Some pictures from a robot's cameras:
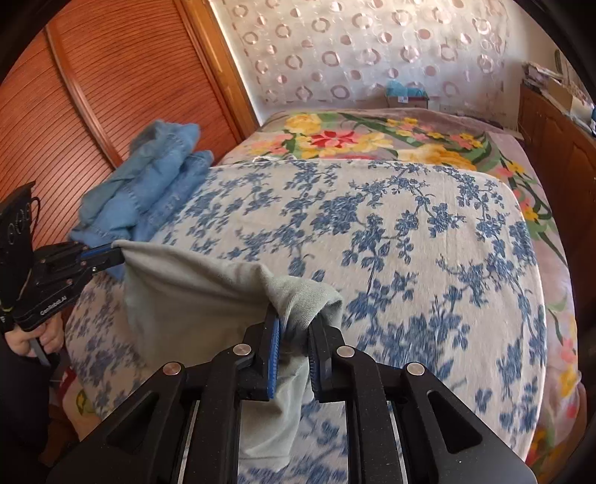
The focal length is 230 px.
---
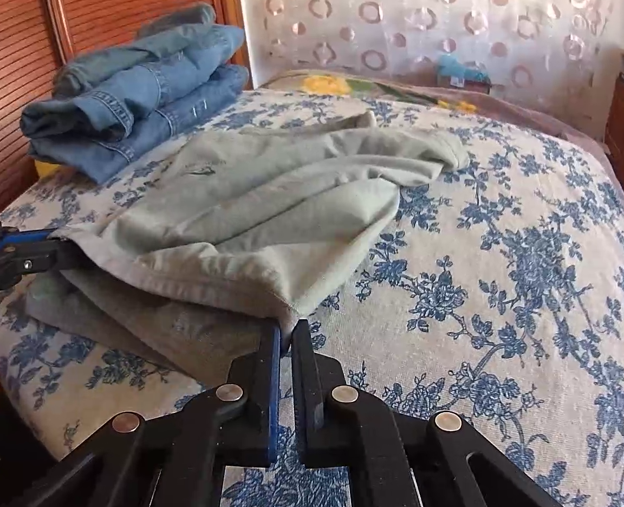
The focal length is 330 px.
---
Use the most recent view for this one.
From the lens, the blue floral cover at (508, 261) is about 0.197 metres away.
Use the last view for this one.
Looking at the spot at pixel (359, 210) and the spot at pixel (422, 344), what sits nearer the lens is the spot at pixel (422, 344).
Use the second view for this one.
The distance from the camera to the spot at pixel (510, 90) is 1.558 metres.
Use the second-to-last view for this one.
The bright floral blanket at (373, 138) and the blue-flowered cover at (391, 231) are 0.839 metres apart.
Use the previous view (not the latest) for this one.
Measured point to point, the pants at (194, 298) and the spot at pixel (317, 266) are 0.115 metres apart.
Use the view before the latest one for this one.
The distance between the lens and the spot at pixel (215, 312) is 0.149 metres.
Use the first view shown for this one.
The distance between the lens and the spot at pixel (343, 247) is 0.221 metres.
